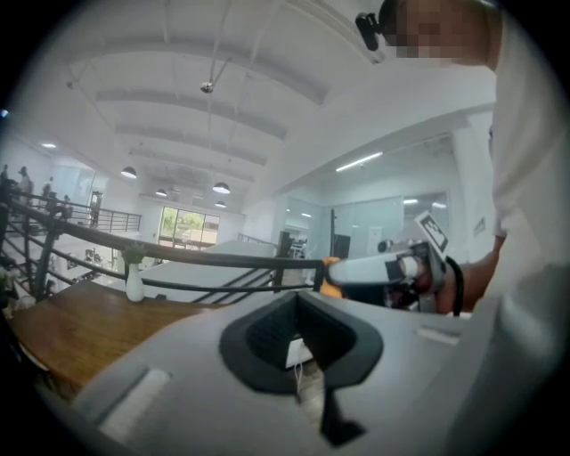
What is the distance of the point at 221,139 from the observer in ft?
11.401

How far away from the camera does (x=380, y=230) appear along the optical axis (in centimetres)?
285.2

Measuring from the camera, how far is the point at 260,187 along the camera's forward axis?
15.027ft

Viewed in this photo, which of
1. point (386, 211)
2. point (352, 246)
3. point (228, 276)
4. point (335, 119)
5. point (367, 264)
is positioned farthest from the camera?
point (352, 246)

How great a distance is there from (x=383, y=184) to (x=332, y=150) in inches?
85.93

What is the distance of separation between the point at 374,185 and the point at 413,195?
1053mm

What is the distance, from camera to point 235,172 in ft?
17.938

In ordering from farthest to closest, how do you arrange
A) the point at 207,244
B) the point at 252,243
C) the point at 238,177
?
the point at 207,244
the point at 238,177
the point at 252,243

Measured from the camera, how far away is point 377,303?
133 millimetres

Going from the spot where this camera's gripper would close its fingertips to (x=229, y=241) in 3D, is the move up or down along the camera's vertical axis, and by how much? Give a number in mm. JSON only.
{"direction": "down", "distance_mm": 225}

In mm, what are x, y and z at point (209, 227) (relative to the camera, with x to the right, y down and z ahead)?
(-4511, 78, 6728)

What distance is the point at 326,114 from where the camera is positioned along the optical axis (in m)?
1.804

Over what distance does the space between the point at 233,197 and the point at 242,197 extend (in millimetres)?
478

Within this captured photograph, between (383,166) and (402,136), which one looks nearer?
(402,136)

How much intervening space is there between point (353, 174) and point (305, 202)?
70.33 inches

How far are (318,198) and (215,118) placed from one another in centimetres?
397.1

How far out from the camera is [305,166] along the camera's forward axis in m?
2.154

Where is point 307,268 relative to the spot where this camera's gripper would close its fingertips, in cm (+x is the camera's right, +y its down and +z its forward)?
(13.1, 31.9, 103.2)

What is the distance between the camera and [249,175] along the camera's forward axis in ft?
18.934

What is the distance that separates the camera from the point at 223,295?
210.1 cm

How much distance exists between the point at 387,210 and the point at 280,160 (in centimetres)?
289.6

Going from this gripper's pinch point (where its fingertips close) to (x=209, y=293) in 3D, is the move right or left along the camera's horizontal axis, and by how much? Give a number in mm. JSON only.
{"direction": "left", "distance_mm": 1423}

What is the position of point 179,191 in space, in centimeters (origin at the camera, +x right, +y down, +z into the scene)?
(-558.4, -170.6, 544.5)

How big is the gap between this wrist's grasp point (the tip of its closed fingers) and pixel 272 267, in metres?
0.915

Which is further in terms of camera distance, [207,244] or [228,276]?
[207,244]

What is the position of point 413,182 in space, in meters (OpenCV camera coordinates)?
(2.653, -0.961, 2.255)

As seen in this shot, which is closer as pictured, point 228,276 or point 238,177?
point 228,276
